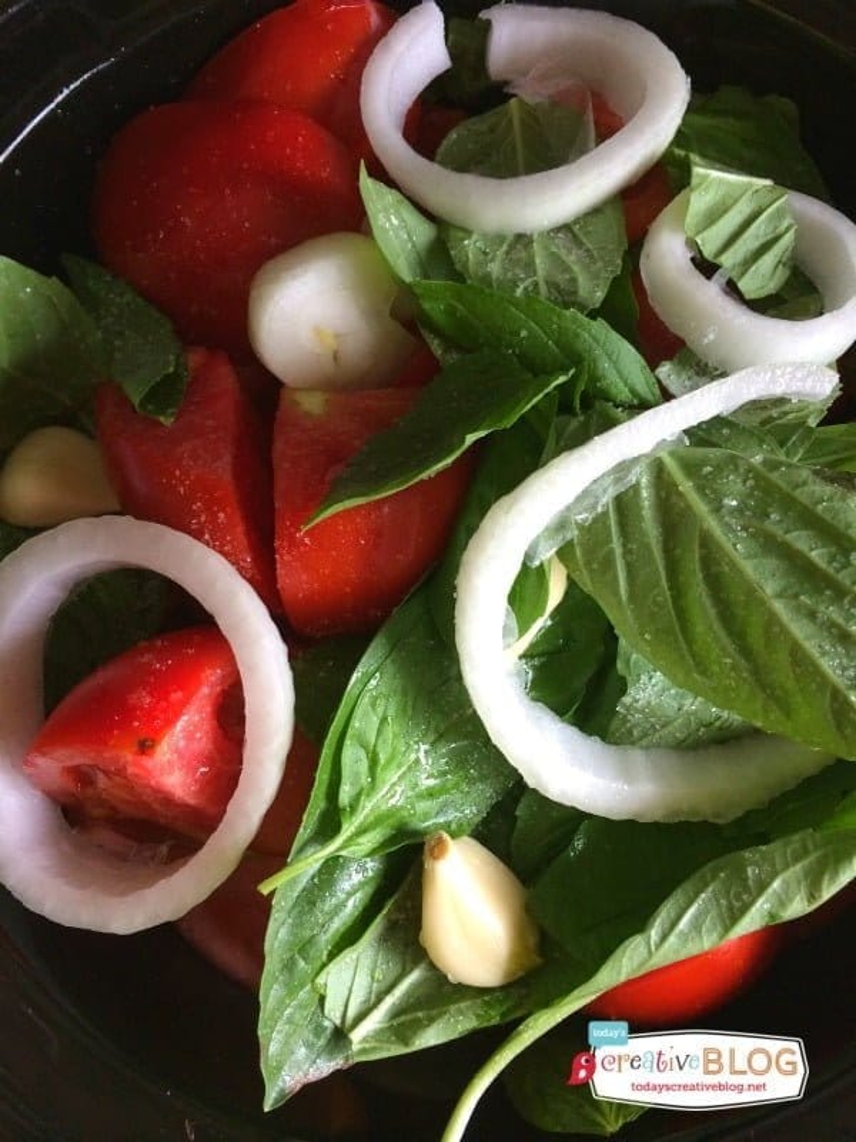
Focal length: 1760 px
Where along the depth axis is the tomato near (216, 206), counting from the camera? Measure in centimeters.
about 33.9 cm

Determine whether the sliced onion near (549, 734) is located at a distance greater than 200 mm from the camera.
yes

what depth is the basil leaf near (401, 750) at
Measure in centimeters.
about 31.3 cm

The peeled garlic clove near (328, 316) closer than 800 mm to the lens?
yes

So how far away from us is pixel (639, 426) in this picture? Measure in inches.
about 12.0 in

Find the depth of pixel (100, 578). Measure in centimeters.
about 33.5 cm

